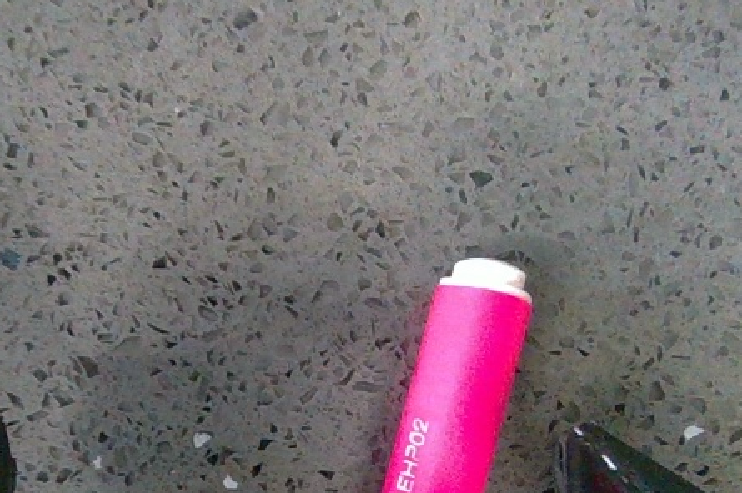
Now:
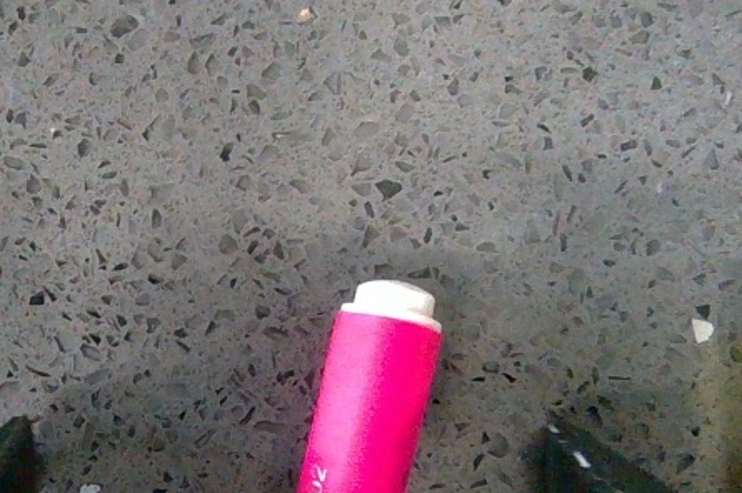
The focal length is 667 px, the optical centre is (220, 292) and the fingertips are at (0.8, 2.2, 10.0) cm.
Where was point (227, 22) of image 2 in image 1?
[340, 20]
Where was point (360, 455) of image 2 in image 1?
[460, 409]
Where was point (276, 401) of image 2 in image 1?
[374, 365]
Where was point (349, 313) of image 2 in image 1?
[448, 286]
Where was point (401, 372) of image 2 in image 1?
[497, 337]
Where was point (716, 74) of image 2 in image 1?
out of view
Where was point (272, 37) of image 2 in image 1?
[380, 36]
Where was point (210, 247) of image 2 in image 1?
[319, 223]
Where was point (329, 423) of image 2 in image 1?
[428, 382]
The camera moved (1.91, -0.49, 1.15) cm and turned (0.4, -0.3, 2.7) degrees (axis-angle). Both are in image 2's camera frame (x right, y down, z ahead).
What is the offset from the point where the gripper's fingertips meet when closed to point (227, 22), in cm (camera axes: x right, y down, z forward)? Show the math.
Same point in image 1: (340, 20)
Lens distortion: small
Corrected for the turn = (340, 20) rotated by (-0.4, 0.3, -2.7) degrees = (330, 20)
Disparity in x = 330 - 227 = 103 px
Pixels from centre = 330 - 220 = 110 px
Depth = (focal length × move right - pixels from centre × move ahead) / disparity = (667 × 1.91 - 110 × 1.15) / 103 = (1273.97 - 126.5) / 103 = 1147.47 / 103 = 11.1 cm
Right of the camera = (x - centre x) × depth / focal length = (227 - 220) × 11.1 / 667 = 0.1 cm
Down from the camera = (y - centre y) × depth / focal length = (22 - 292) × 11.1 / 667 = -4.5 cm
Offset = (right, down, depth) - fingertips = (0.1, -4.5, 11.1) - (0.8, 2.2, 10.0) = (-0.7, -6.7, 1.1) cm
Would the fingertips close on that exact spot? no
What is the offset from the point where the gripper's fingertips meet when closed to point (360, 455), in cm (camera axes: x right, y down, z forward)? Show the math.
Same point in image 1: (460, 409)
Lens distortion: small
Corrected for the turn = (460, 409) rotated by (-0.4, 0.3, -2.7) degrees = (470, 402)
Disparity in x = 470 - 360 = 110 px
Pixels from centre = 470 - 220 = 250 px
Depth = (focal length × move right - pixels from centre × move ahead) / disparity = (667 × 1.91 - 250 × 1.15) / 110 = (1273.97 - 287.5) / 110 = 986.47 / 110 = 9.0 cm
Right of the camera = (x - centre x) × depth / focal length = (360 - 220) × 9.0 / 667 = 1.9 cm
Down from the camera = (y - centre y) × depth / focal length = (455 - 292) × 9.0 / 667 = 2.2 cm
Offset = (right, down, depth) - fingertips = (1.9, 2.2, 9.0) - (0.8, 2.2, 10.0) = (1.1, 0.0, -1.0) cm
Would the fingertips close on that exact spot? yes
